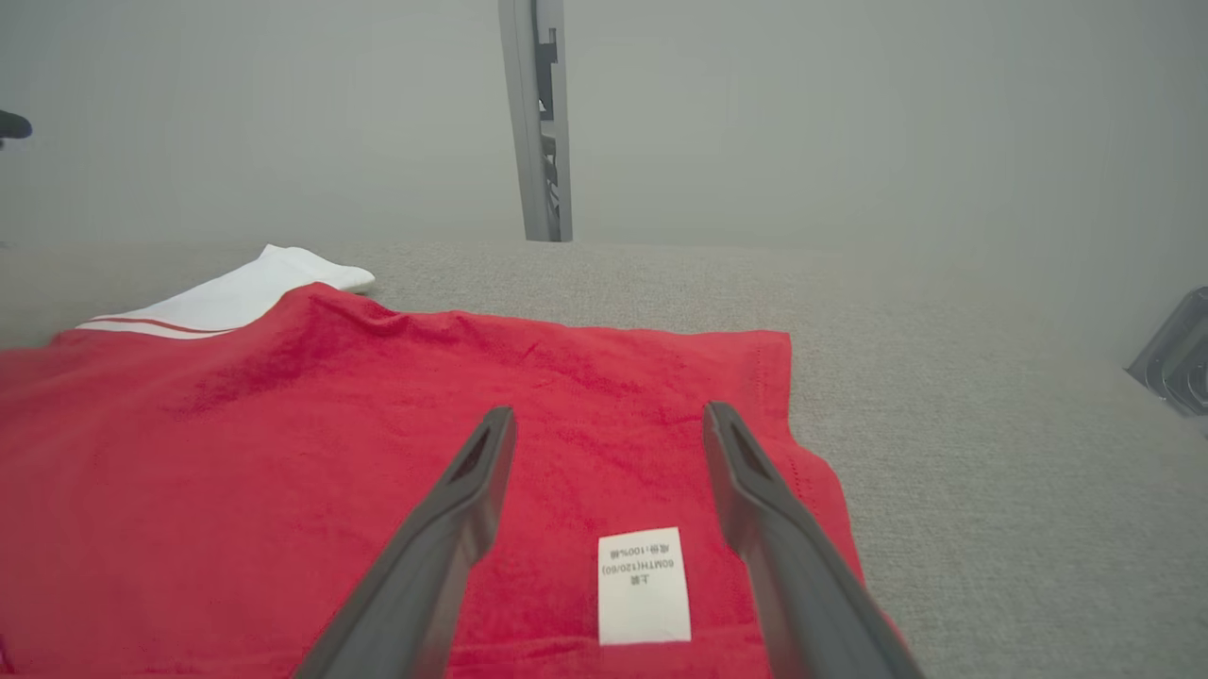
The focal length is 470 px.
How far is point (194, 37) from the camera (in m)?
0.57
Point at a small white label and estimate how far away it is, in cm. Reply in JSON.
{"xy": [644, 585], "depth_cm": 13.7}
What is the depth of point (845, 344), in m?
0.27
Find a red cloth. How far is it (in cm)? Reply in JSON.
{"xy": [235, 471], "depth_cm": 18.8}
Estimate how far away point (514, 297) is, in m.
0.31
